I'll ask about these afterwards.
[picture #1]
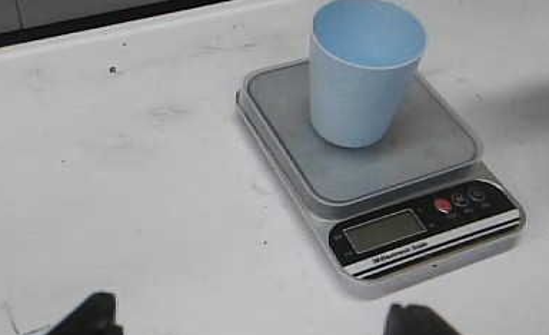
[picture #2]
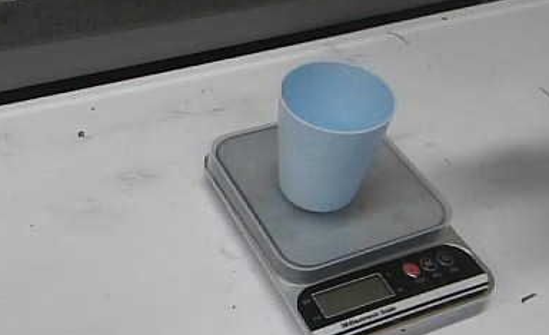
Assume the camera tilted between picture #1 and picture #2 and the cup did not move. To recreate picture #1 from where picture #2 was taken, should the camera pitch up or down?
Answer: down
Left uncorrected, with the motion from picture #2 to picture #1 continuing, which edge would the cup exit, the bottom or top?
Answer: top
